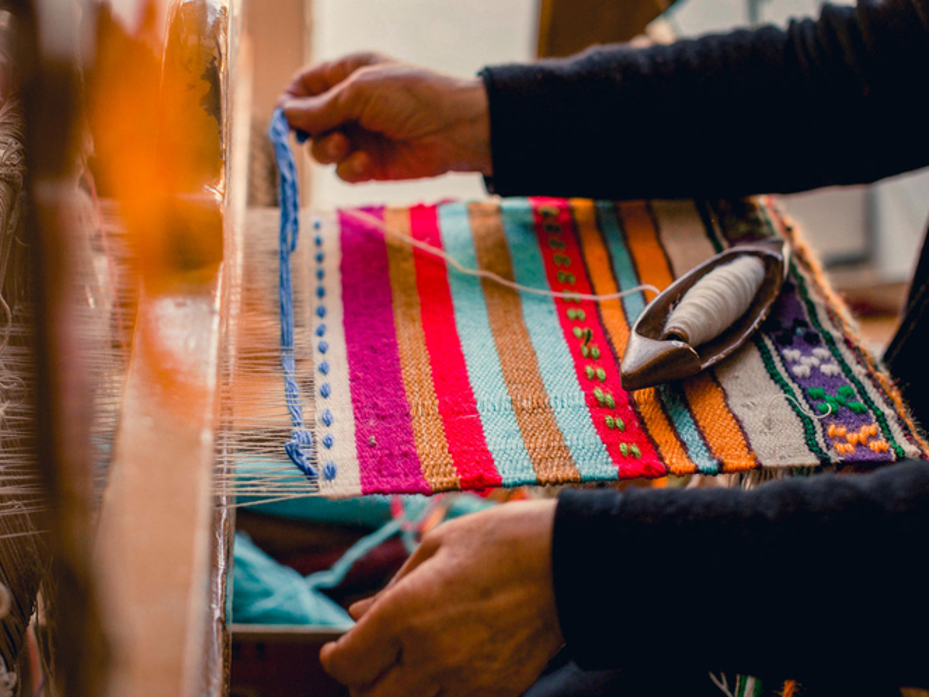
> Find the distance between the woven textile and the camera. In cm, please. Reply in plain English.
In camera coordinates, the woven textile has a depth of 63.6 cm.
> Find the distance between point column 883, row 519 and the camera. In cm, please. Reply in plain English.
In camera coordinates, point column 883, row 519 has a depth of 49.0 cm.
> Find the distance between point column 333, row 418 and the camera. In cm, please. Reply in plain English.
In camera coordinates, point column 333, row 418 has a depth of 59.6 cm.
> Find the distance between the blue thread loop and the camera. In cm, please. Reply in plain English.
In camera coordinates, the blue thread loop has a depth of 67.6 cm.
